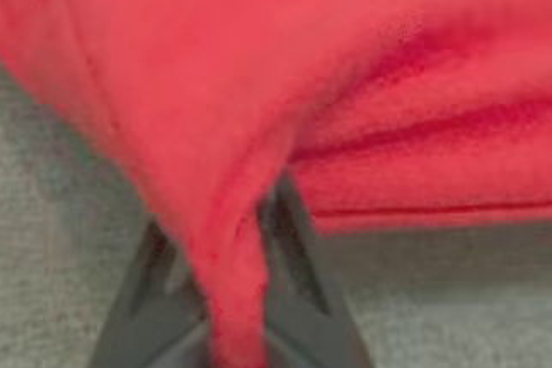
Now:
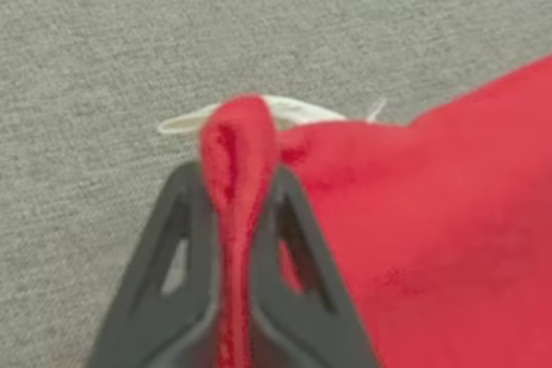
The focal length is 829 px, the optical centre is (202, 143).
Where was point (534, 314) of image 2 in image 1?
out of view
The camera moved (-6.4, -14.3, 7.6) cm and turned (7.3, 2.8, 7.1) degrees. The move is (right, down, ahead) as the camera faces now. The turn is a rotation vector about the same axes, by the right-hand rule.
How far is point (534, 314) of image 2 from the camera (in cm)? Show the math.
Match in image 1: out of view, so can't triangulate
Estimated depth: about 15.8 cm
